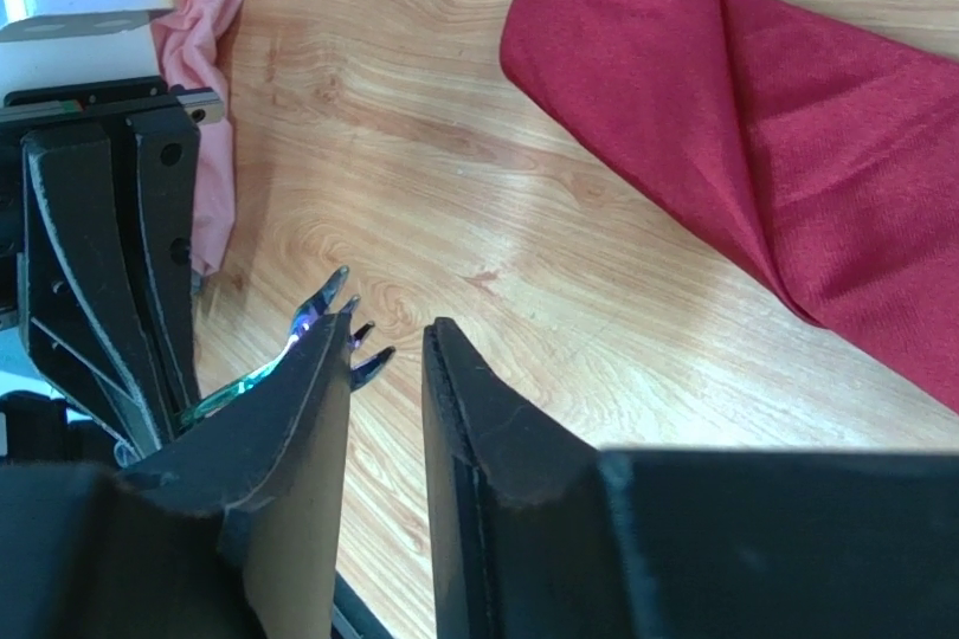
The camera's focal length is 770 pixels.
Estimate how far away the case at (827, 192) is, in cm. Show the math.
Physical span ≈ 8.4 cm
Edges: (767, 288), (919, 49)
Span in the image = √((919 − 767)² + (288 − 49)²) = 283 px
Depth = focal length × physical span / span in the image = 770 × 8.4 / 283 = 22.9 cm
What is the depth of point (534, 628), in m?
0.04
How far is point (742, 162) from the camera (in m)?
0.26
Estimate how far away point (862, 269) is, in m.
0.23
